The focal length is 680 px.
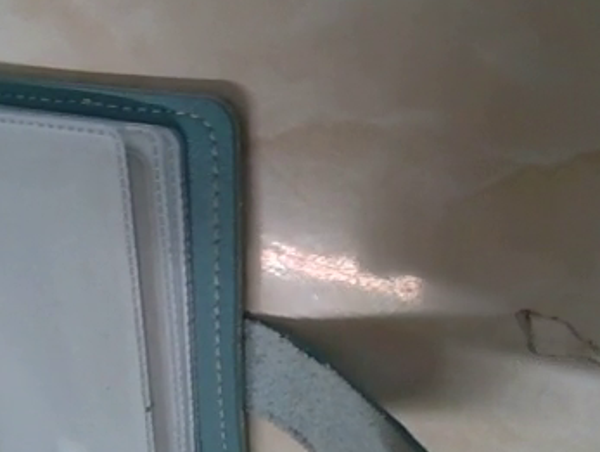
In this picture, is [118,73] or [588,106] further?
[118,73]

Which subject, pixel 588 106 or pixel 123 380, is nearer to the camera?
pixel 588 106

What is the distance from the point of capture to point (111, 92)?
116 mm

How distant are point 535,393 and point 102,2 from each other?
0.095m

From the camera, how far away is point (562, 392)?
4.29 inches

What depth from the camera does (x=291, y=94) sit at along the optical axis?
107mm

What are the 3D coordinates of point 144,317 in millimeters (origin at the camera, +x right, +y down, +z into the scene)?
(-29, 17, 126)

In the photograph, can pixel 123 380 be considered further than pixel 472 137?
Yes

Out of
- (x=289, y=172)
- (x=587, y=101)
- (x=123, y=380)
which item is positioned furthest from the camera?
(x=123, y=380)

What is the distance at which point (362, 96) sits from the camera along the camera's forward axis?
103 mm

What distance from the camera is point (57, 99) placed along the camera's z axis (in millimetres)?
120

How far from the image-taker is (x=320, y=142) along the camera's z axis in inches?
4.26

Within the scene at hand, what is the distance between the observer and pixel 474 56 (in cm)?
9.5

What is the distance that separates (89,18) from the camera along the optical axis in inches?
4.54

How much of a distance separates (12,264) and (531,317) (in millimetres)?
97

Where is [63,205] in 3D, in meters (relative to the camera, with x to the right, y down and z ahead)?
(-0.043, -0.004, 0.122)

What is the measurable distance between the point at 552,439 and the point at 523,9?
0.221 ft

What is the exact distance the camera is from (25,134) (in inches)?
4.64

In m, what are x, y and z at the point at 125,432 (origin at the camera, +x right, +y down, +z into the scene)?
(-0.037, 0.044, 0.140)

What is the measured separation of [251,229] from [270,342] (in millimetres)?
22

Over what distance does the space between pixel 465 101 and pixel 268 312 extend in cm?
5.2

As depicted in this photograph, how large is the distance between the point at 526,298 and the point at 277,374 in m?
0.047

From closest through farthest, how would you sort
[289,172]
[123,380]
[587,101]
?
[587,101]
[289,172]
[123,380]
